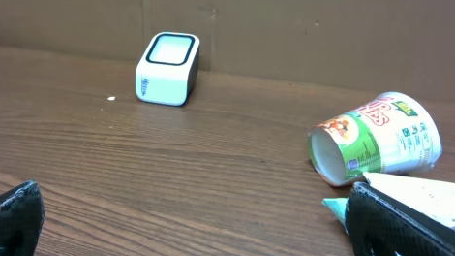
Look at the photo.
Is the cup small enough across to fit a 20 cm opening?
Yes.
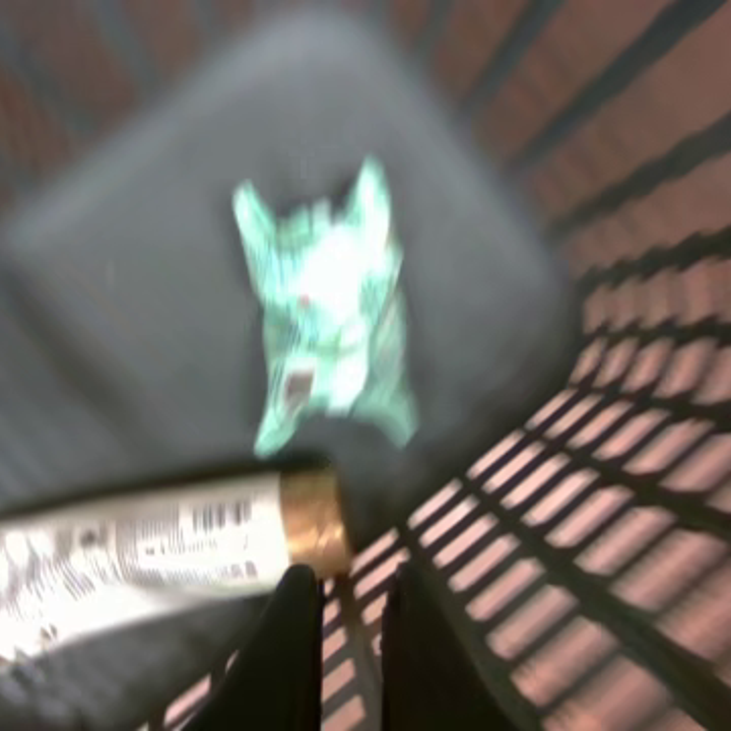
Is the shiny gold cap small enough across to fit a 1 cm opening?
No.
